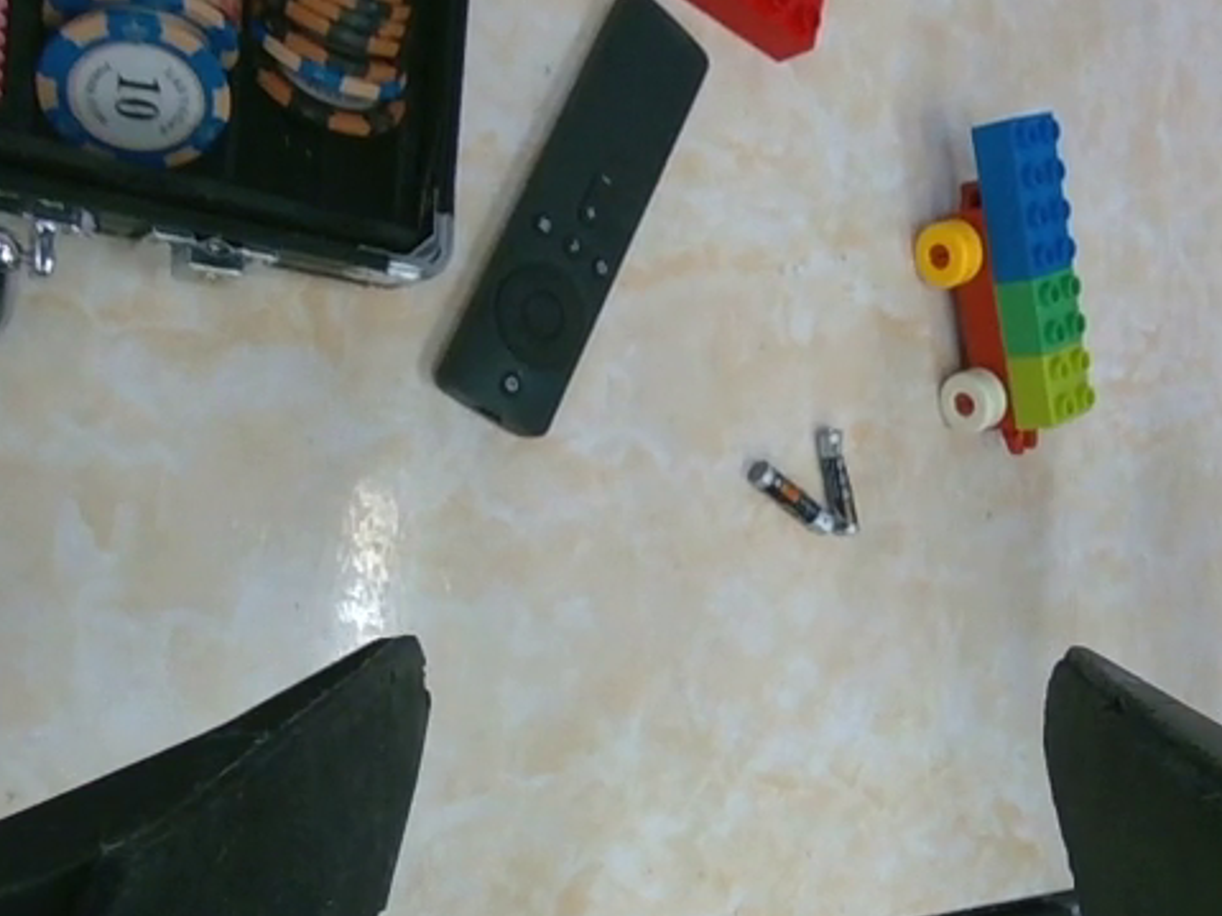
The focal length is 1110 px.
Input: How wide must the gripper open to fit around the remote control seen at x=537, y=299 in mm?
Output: Approx. 38 millimeters
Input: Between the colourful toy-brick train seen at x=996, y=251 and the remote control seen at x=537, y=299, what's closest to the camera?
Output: The remote control
